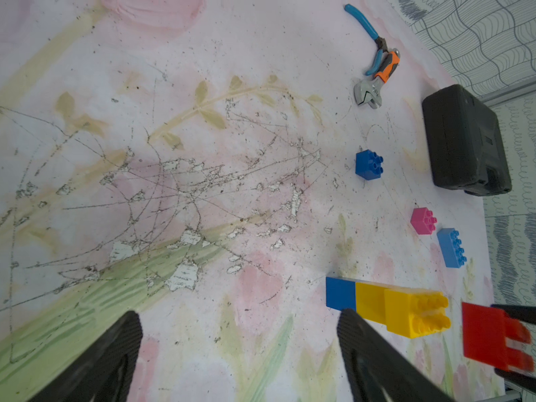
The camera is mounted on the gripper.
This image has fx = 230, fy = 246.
Numbering the items starting from the image's right edge, which gets number 1, the blue square brick at (341, 288) or the pink brick at (423, 221)? Answer: the pink brick
Which way, left or right in the image, would the blue square brick at (341, 288) be shoved if the pink brick at (423, 221) were pushed straight into it? Answer: left
If a depth image from this camera shows near things brighter, would the blue square brick at (341, 288) appear brighter than the pink brick at (423, 221)? Answer: yes
Comparing closeness to the camera, which of these claims is a mistake: the blue square brick at (341, 288) is nearer or the pink brick at (423, 221) is nearer? Answer: the pink brick is nearer
